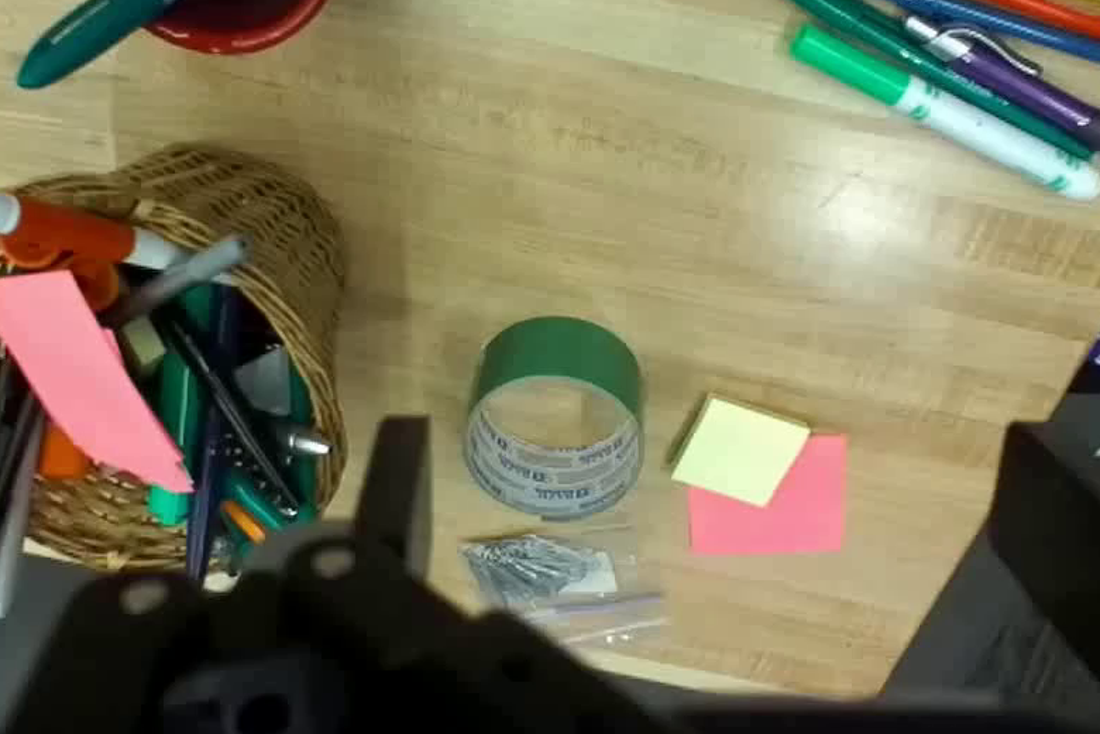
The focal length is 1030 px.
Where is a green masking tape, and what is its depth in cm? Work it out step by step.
Pixel: (560, 352)
Opposite edges: (553, 318), (553, 518)
Size in pixels = 518 - 318 = 200 px
Actual size: about 9.6 cm
Depth = focal length * actual size / size in pixels = 1030 * 9.6 / 200 = 49.4 cm
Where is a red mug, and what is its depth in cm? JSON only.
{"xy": [227, 33], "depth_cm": 34.4}
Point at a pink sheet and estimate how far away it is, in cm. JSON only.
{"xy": [807, 513], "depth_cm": 52.6}
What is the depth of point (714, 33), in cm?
40.2
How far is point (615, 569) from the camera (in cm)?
56.2
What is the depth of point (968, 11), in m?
0.38
